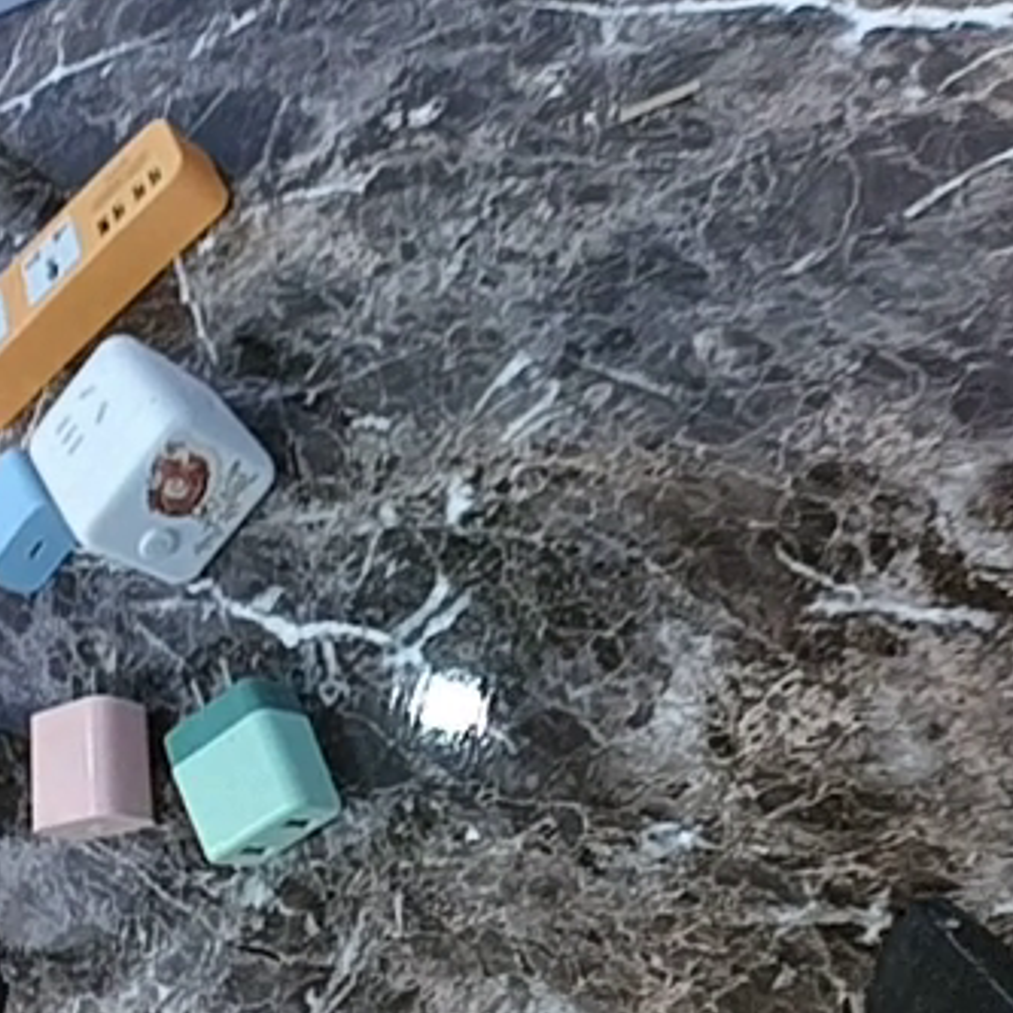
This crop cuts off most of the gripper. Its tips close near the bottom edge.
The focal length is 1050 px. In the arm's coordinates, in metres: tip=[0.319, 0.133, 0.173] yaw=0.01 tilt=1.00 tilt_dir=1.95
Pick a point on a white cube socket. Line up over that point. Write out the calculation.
White cube socket: at (150, 466)
Where the gripper would land: (777, 920)
Offset right in the picture ≈ -0.167 m
Offset up in the picture ≈ 0.138 m
Picture right, in the arm's axes = (cos(yaw), sin(yaw)) = (cos(0.01), sin(0.01)) = (1.000, 0.010)
Picture up, in the arm's axes = (-sin(yaw), cos(yaw)) = (-0.010, 1.000)
Move = offset right × picture right + offset up × picture up = -0.167 × (1.000, 0.010) + 0.138 × (-0.010, 1.000) = (-0.168, 0.136) m
New position = tip + move = (0.319, 0.133) + (-0.168, 0.136) = (0.151, 0.269) m
Distance to move = √((-0.168)² + 0.136²) = 0.216 m
Already lined up (within 0.02 m)? 0.216 ≥ 0.02, so no
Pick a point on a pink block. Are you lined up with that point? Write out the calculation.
Pink block: at (89, 740)
Where the gripper would land: (777, 920)
Offset right in the picture ≈ -0.210 m
Offset up in the picture ≈ 0.058 m
Picture right, in the arm's axes = (cos(yaw), sin(yaw)) = (cos(0.01), sin(0.01)) = (1.000, 0.010)
Picture up, in the arm's axes = (-sin(yaw), cos(yaw)) = (-0.010, 1.000)
Move = offset right × picture right + offset up × picture up = -0.210 × (1.000, 0.010) + 0.058 × (-0.010, 1.000) = (-0.211, 0.056) m
New position = tip + move = (0.319, 0.133) + (-0.211, 0.056) = (0.108, 0.189) m
Distance to move = √((-0.211)² + 0.056²) = 0.218 m
Lined up (within 0.02 m)? 0.218 ≥ 0.02, so no
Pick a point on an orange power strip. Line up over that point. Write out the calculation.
Orange power strip: at (156, 193)
Where the gripper would land: (777, 920)
Offset right in the picture ≈ -0.208 m
Offset up in the picture ≈ 0.278 m
Picture right, in the arm's axes = (cos(yaw), sin(yaw)) = (cos(0.01), sin(0.01)) = (1.000, 0.010)
Picture up, in the arm's axes = (-sin(yaw), cos(yaw)) = (-0.010, 1.000)
Move = offset right × picture right + offset up × picture up = -0.208 × (1.000, 0.010) + 0.278 × (-0.010, 1.000) = (-0.211, 0.276) m
New position = tip + move = (0.319, 0.133) + (-0.211, 0.276) = (0.108, 0.409) m
Distance to move = √((-0.211)² + 0.276²) = 0.347 m
Already lined up (within 0.02 m)? 0.347 ≥ 0.02, so no
